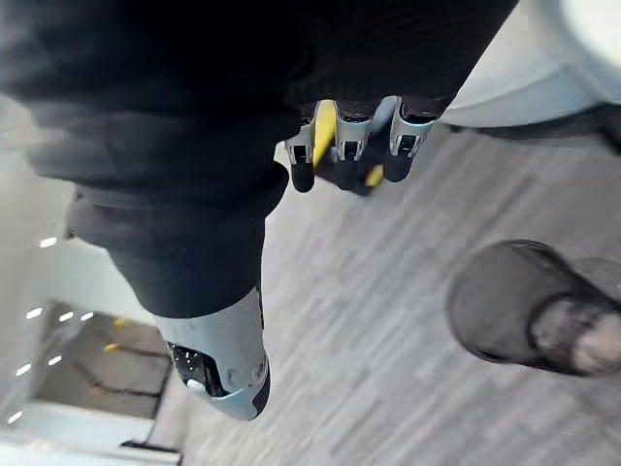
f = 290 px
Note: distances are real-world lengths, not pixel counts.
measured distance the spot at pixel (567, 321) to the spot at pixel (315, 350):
100.7 centimeters
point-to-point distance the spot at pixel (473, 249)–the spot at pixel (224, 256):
95.4 centimeters
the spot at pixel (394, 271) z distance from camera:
112.1 centimeters
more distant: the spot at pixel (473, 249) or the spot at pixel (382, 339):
The spot at pixel (382, 339)
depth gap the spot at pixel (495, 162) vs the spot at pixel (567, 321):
32.9 centimeters
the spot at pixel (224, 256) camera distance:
6.9 centimeters
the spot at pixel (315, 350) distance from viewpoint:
139.7 centimeters
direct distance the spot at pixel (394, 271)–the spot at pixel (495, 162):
48.3 centimeters
